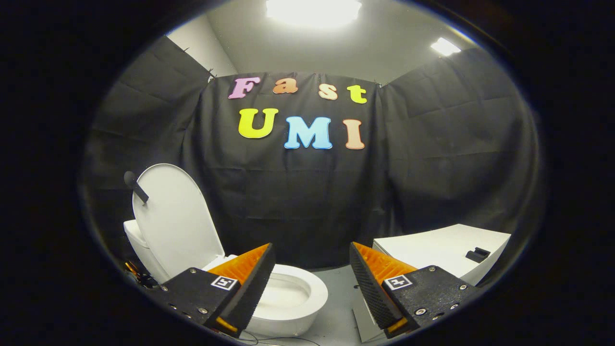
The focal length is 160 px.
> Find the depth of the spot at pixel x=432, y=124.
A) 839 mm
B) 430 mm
A
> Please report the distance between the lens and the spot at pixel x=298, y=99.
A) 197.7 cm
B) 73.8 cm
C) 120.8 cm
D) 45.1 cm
C
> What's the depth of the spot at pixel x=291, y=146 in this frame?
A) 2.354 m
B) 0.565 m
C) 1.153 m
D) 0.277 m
C
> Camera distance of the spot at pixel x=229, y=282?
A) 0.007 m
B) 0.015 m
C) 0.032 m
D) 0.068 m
D
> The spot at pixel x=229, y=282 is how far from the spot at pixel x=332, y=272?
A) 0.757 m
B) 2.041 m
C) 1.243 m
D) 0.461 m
C
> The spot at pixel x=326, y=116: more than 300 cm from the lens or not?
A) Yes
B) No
B
